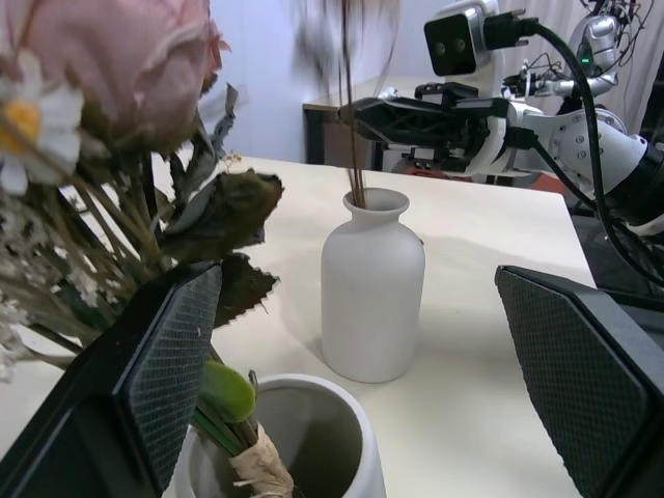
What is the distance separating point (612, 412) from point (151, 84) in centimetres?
10.8

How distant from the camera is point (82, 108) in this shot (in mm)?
87

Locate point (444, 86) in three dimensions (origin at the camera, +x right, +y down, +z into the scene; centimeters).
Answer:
(8.1, -11.8, 29.3)

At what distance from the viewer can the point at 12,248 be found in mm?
104

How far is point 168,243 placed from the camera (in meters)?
0.11

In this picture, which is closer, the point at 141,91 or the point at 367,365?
the point at 141,91

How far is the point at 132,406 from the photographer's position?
58mm

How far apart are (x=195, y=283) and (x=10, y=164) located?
4.5 centimetres

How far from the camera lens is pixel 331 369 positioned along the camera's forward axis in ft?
1.16

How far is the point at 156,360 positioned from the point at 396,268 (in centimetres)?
23.9

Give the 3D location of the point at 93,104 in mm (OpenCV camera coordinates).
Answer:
(-52, -32, 88)

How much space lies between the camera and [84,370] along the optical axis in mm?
60

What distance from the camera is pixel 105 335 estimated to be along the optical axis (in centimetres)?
6.7

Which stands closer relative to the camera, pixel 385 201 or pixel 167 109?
pixel 167 109

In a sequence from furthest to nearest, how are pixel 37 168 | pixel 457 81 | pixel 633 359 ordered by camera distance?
pixel 457 81 → pixel 37 168 → pixel 633 359

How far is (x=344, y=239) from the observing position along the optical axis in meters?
0.30

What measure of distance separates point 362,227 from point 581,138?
172mm

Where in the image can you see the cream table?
(488,238)
